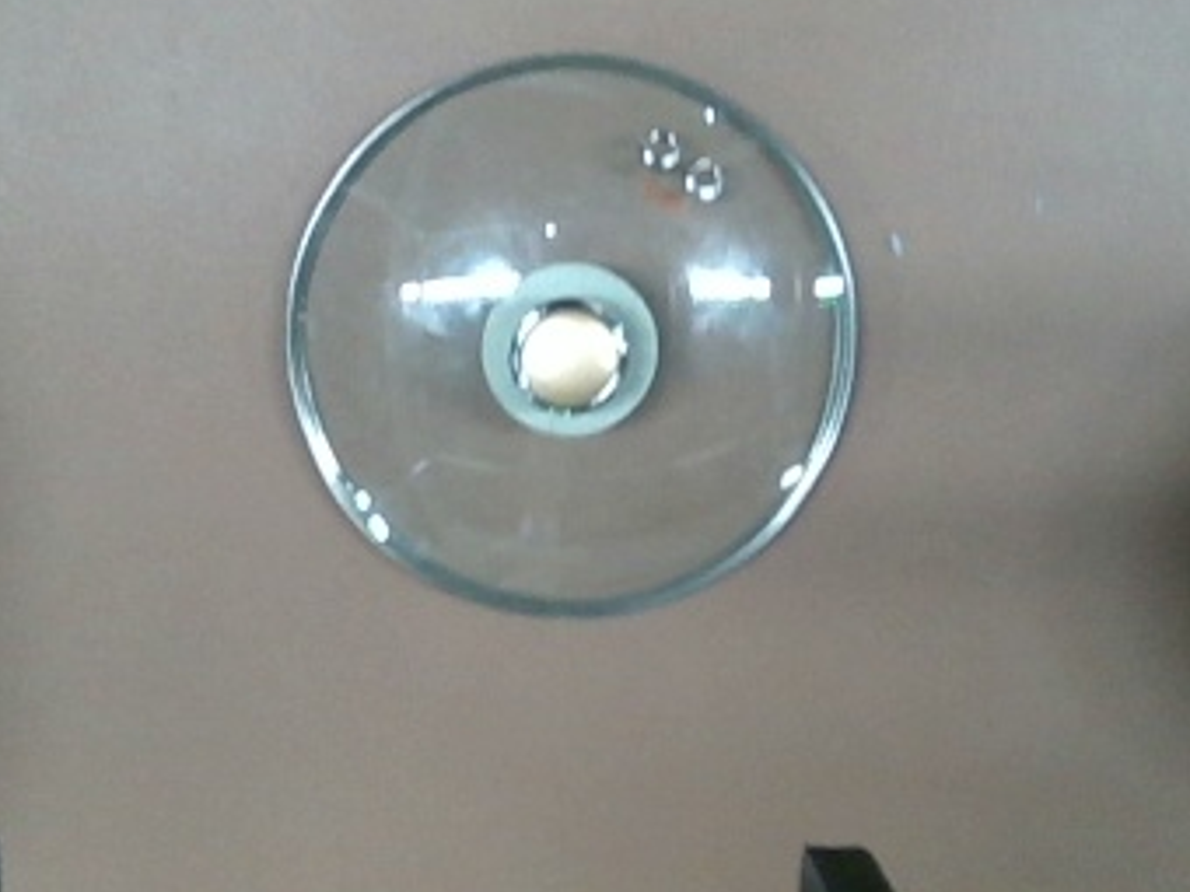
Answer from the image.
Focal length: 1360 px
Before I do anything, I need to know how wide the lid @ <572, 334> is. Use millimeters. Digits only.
241
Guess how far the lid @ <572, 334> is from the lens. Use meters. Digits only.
0.526
